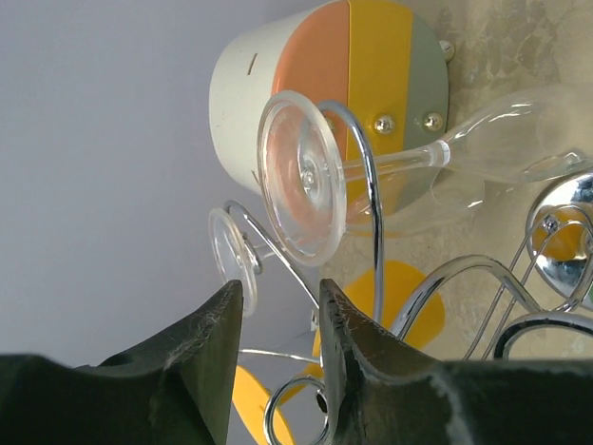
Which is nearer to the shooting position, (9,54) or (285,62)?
(285,62)

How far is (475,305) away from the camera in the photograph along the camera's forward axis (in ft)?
1.57

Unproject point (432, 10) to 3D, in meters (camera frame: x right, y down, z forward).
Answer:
(0.167, -0.259, 0.447)

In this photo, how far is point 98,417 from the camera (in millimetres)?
47

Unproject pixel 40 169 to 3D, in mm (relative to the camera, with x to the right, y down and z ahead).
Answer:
(-325, -67, 468)

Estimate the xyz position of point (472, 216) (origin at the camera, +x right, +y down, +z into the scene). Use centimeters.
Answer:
(22.0, -0.8, 45.7)

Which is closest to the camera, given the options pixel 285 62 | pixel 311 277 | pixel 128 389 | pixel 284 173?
pixel 128 389

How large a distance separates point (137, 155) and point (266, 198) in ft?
1.35

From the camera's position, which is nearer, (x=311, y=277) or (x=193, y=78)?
(x=193, y=78)

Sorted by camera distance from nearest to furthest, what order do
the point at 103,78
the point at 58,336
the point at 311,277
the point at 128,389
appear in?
1. the point at 128,389
2. the point at 103,78
3. the point at 58,336
4. the point at 311,277

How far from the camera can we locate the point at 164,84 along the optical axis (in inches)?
19.78

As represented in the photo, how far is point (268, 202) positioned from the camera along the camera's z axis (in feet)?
0.57

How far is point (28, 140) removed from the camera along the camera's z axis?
1.476 ft

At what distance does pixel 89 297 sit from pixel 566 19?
0.68 metres

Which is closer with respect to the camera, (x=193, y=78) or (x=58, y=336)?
(x=193, y=78)

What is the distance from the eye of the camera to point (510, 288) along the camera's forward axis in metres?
0.24

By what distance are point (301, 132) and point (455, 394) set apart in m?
0.12

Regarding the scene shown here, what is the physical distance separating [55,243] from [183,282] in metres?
0.20

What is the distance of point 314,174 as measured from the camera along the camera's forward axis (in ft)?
0.49

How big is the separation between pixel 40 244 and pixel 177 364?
542 millimetres

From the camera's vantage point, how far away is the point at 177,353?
0.08 meters

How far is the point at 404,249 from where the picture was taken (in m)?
0.56

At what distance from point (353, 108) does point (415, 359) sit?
0.32 meters
